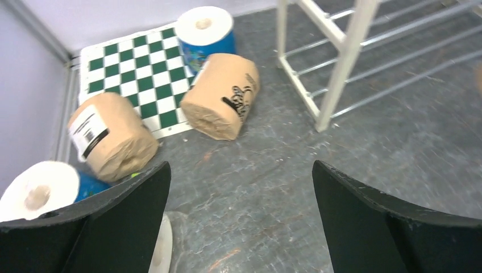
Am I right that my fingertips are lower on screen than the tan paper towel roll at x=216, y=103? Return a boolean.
True.

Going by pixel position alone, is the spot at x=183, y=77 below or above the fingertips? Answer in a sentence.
The spot at x=183, y=77 appears above the fingertips in the photo.

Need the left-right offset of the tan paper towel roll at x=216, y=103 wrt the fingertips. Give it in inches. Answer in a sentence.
Taken left-right from the claw, the tan paper towel roll at x=216, y=103 is located 1.6 in left.

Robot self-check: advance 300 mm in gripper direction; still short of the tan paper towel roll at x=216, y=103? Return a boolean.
false

